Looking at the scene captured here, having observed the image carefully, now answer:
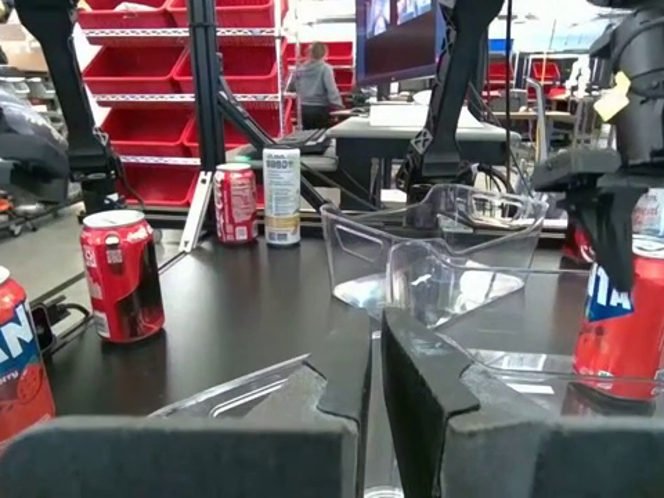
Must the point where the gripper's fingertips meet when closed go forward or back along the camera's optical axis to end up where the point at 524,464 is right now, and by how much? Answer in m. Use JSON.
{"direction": "back", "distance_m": 0.062}

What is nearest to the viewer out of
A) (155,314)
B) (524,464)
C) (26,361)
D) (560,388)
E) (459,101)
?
(524,464)

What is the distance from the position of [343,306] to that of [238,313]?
12.6 centimetres

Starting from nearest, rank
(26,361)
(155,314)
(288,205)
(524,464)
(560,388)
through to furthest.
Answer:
(524,464) → (26,361) → (560,388) → (155,314) → (288,205)

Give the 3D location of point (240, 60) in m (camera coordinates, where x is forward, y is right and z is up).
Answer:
(2.664, -0.547, 1.122)

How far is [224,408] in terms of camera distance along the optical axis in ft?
1.18

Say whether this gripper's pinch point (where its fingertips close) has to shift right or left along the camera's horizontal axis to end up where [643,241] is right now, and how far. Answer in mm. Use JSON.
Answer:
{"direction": "right", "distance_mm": 233}

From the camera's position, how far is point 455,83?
636 mm

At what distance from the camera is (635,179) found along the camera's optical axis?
313 millimetres

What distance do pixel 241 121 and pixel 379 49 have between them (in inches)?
32.41

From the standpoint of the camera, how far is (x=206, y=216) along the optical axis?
0.80m

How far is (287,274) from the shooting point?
0.65 metres

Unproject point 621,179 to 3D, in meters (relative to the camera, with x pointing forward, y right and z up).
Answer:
(0.311, 0.202, 0.049)

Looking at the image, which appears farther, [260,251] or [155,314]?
[260,251]

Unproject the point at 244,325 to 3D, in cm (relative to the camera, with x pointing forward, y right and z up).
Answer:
(50.5, -9.8, -8.6)

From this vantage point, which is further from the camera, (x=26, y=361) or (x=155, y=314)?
(x=155, y=314)

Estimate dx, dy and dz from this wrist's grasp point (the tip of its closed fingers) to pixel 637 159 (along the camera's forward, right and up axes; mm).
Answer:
(206, 205, 82)

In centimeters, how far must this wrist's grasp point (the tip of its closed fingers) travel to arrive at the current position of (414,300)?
37.6

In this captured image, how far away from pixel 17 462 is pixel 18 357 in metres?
0.33

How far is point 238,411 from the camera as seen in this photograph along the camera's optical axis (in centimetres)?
35.6

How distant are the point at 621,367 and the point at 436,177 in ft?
1.37

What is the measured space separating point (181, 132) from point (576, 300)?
9.155 feet

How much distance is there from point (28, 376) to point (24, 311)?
4.5 cm

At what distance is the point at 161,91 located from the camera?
2747 millimetres

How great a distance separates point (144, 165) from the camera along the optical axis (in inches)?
120.36

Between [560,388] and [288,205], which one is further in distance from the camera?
[288,205]

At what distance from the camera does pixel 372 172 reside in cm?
121.2
